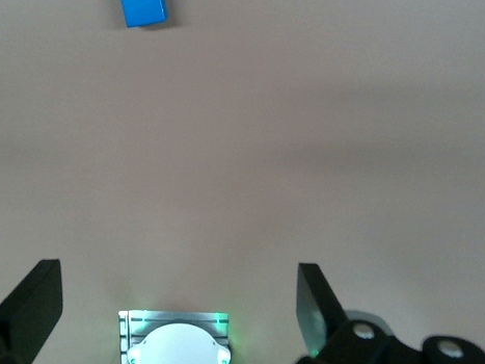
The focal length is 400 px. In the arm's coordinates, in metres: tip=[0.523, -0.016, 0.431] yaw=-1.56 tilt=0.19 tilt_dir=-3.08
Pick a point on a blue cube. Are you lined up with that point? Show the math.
Blue cube: at (143, 4)
Going straight down, the gripper lands at: (196, 77)
Offset right in the image ≈ -0.064 m
Offset up in the image ≈ 0.102 m
Image right, in the arm's axes = (cos(yaw), sin(yaw)) = (cos(-1.56), sin(-1.56)) = (0.011, -1.000)
Image up, in the arm's axes = (-sin(yaw), cos(yaw)) = (1.000, 0.011)
Move = offset right × image right + offset up × image up = -0.064 × (0.011, -1.000) + 0.102 × (1.000, 0.011) = (0.101, 0.065) m
Goal = tip + move = (0.523, -0.016) + (0.101, 0.065) = (0.624, 0.049) m
Length of the move = √(0.101² + 0.065²) = 0.120 m
Lined up (within 0.02 m)? 0.120 ≥ 0.02, so no
